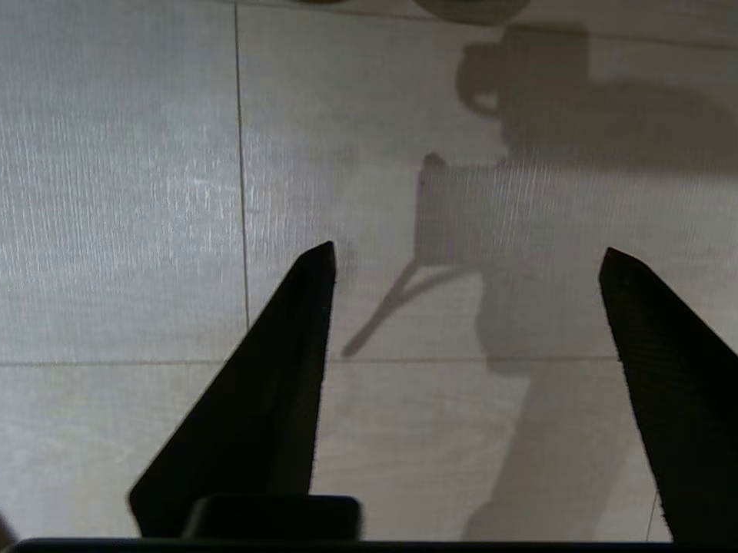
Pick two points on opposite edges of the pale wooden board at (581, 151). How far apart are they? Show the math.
Real span ≈ 18.7 cm
Opposite edges: (581, 38), (581, 355)
Span in pixels = 355 - 38 = 317 px
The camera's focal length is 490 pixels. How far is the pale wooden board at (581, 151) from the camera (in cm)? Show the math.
Depth = focal length × real span / span in pixels = 490 × 18.7 / 317 = 28.9 cm
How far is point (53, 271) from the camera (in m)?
0.261
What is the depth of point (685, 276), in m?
0.312
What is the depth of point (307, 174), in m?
0.265
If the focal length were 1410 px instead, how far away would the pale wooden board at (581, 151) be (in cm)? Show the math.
Depth = focal length × real span / span in pixels = 1410 × 18.7 / 317 = 83.2 cm
